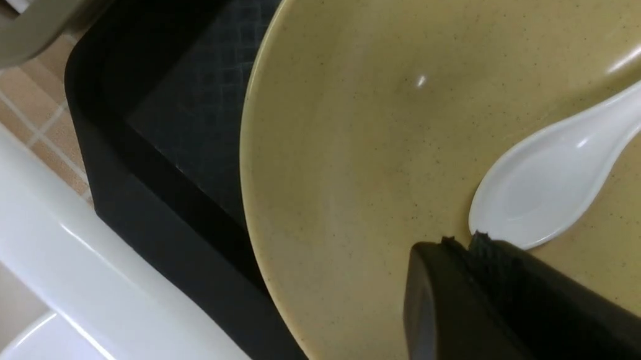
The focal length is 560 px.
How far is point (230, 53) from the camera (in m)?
0.283
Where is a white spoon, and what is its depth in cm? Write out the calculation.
Location: (545, 178)
Edge pixels: (538, 131), (588, 205)
Apparent span = √((588 - 538)² + (205 - 131)²) = 89 px
Physical span ≈ 4.0 cm
Depth = focal length · physical span / apparent span = 560 · 4.0 / 89 = 25.2 cm
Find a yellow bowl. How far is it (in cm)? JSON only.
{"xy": [455, 33], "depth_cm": 25.1}
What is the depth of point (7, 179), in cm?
14.5
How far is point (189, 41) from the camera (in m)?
0.285
